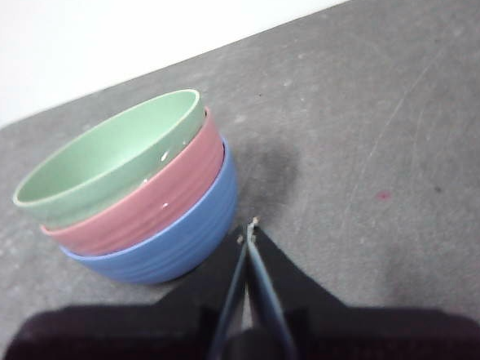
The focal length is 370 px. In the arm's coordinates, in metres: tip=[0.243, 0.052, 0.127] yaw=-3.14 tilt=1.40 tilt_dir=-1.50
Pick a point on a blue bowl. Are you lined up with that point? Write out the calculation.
Blue bowl: at (173, 251)
Where the gripper would land, going straight down: below the image
Error right in the image ≈ -0.079 m
Error up in the image ≈ 0.082 m
Image right, in the arm's axes = (cos(yaw), sin(yaw)) = (cos(-3.14), sin(-3.14)) = (-1.000, -0.002)
Image up, in the arm's axes = (-sin(yaw), cos(yaw)) = (0.002, -1.000)
Move = error right * image right + error up * image up = -0.079 * (-1.000, -0.002) + 0.082 * (0.002, -1.000) = (0.079, -0.082) m
New position = tip + move = (0.243, 0.052) + (0.079, -0.082) = (0.322, -0.030) m
Distance to move = sqrt(0.079^2 + (-0.082)^2) = 0.114 m
Lined up (within 0.02 m)? 0.114 >= 0.02, so no
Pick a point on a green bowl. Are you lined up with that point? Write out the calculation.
Green bowl: at (115, 156)
Where the gripper would land, going straight down: below the image
Error right in the image ≈ -0.148 m
Error up in the image ≈ 0.200 m
Image right, in the arm's axes = (cos(yaw), sin(yaw)) = (cos(-3.14), sin(-3.14)) = (-1.000, -0.002)
Image up, in the arm's axes = (-sin(yaw), cos(yaw)) = (0.002, -1.000)
Move = error right * image right + error up * image up = -0.148 * (-1.000, -0.002) + 0.200 * (0.002, -1.000) = (0.148, -0.200) m
New position = tip + move = (0.243, 0.052) + (0.148, -0.200) = (0.391, -0.148) m
Distance to move = sqrt(0.148^2 + (-0.200)^2) = 0.249 m
Lined up (within 0.02 m)? 0.249 >= 0.02, so no
